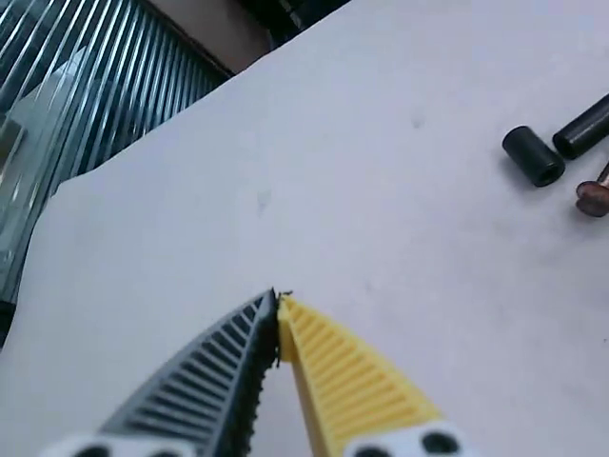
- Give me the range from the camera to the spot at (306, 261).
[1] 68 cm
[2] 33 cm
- [2]
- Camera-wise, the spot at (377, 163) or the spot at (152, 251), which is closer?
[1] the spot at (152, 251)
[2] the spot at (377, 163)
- [2]
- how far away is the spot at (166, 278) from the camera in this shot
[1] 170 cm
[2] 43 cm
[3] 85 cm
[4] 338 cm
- [2]
